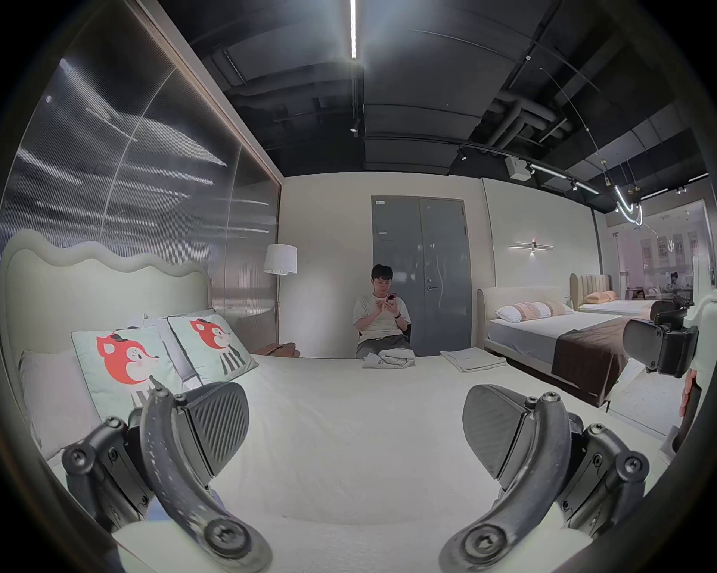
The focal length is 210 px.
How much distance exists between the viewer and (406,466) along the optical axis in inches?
15.00

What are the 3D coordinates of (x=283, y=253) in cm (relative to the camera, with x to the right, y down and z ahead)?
(-77.8, -34.5, 209.9)

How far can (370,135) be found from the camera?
2142 mm

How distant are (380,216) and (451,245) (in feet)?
3.663

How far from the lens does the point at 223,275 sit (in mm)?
1650

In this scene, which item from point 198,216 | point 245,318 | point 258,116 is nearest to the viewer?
point 198,216

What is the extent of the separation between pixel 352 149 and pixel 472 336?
346.9 cm

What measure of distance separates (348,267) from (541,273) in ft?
10.816

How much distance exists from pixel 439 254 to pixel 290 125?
10.529 ft

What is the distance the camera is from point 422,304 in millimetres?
2860

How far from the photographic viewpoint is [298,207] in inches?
115.68

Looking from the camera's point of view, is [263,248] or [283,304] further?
[283,304]

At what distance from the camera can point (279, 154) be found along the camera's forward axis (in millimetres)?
3002

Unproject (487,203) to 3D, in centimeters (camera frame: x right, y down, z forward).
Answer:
(206.9, -134.8, 286.9)

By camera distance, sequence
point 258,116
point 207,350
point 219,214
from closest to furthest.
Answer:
point 207,350
point 219,214
point 258,116

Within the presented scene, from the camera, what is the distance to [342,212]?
2920 mm

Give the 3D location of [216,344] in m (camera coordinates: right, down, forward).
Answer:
(-0.710, 0.287, 0.878)

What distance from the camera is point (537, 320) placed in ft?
6.826

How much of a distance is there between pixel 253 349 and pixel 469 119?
349.1 cm

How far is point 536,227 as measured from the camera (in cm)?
282.3

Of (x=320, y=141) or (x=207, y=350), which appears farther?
(x=320, y=141)

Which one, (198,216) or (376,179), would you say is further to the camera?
(376,179)

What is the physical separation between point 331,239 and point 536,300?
327.3 cm
